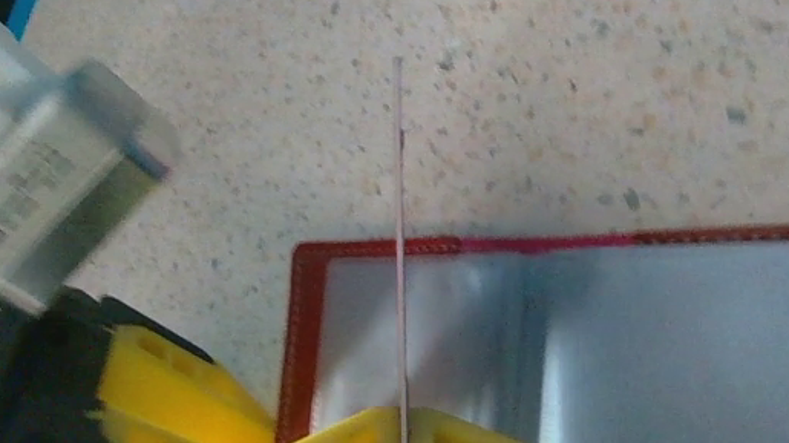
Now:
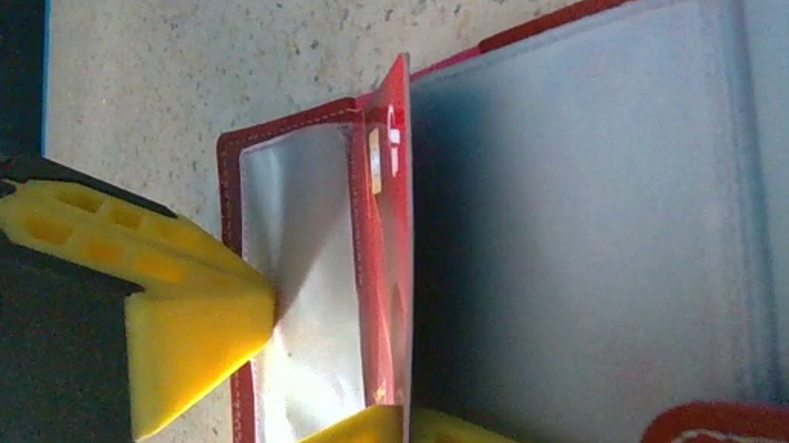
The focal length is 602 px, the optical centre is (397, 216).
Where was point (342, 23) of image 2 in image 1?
[436, 181]
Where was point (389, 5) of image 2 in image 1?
[492, 179]
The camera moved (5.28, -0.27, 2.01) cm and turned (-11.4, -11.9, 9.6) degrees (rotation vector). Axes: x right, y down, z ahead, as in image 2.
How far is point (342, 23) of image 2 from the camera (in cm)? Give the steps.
Match in image 1: (436, 181)
Lens distortion: small
Without the rotation = (436, 181) rotated by (11.4, 11.9, -9.6) degrees = (551, 37)
Shift in x = 551 − 342 = 209 px
Pixels from centre = 551 − 397 = 154 px
Depth = (focal length × move right − pixels from centre × move ahead) / shift = (602 × 5.28 − 154 × 2.01) / 209 = (3178.56 − 309.54) / 209 = 2869.02 / 209 = 13.7 cm
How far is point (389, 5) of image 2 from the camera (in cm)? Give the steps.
Match in image 1: (492, 179)
Lens distortion: small
Without the rotation = (492, 179) rotated by (11.4, 11.9, -9.6) degrees = (613, 22)
Shift in x = 613 − 389 = 224 px
Pixels from centre = 613 − 397 = 216 px
Depth = (focal length × move right − pixels from centre × move ahead) / shift = (602 × 5.28 − 216 × 2.01) / 224 = (3178.56 − 434.16) / 224 = 2744.4 / 224 = 12.3 cm
